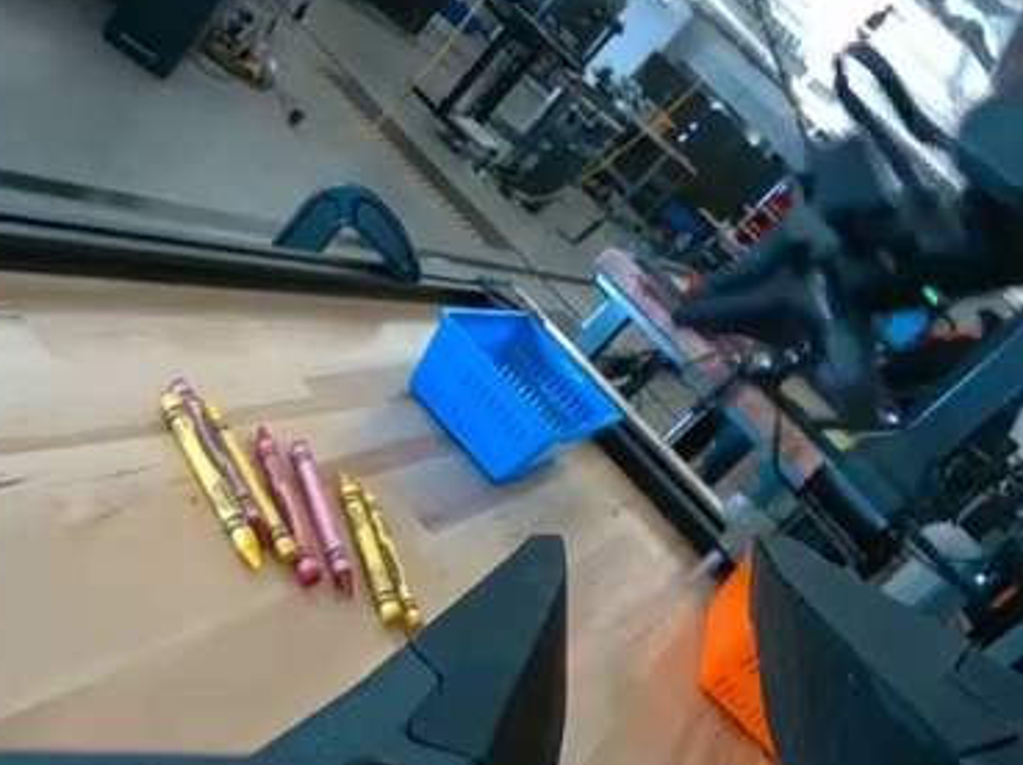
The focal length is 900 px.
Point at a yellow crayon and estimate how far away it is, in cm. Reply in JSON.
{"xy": [178, 417], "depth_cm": 37.6}
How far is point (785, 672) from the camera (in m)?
0.090
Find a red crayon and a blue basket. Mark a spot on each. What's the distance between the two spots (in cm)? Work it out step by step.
Red crayon: pixel (284, 491), depth ≈ 39.1 cm
Blue basket: pixel (500, 381), depth ≈ 54.8 cm
Difference across the image ≈ 9.7 cm
Depth difference = 54.8 − 39.1 = 15.7 cm
Straight-line distance = √(difference across the image² + depth difference²) = √(9.7² + 15.7²) = 18.5 cm
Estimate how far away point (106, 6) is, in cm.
316.4
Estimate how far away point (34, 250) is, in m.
0.383
